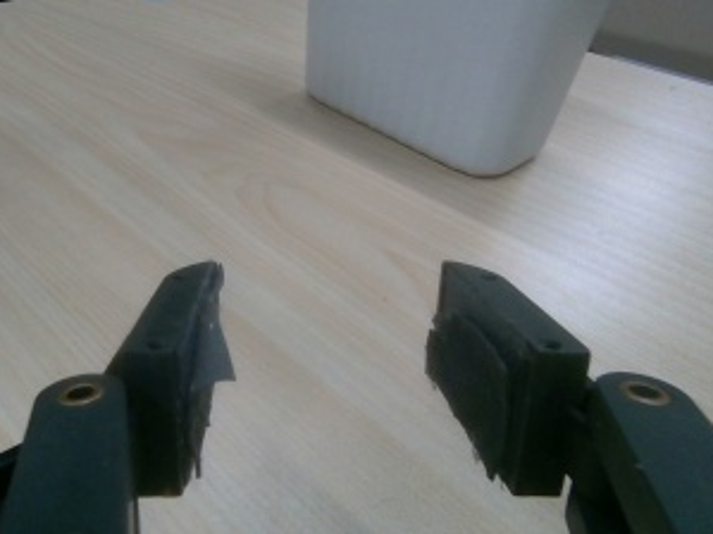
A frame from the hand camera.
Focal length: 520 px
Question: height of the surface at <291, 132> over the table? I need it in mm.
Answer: 0 millimetres.

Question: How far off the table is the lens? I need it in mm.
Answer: 140 millimetres.

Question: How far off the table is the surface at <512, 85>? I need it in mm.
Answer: 51 millimetres.

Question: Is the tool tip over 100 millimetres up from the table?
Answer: No.

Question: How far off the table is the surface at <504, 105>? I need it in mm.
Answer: 42 millimetres.

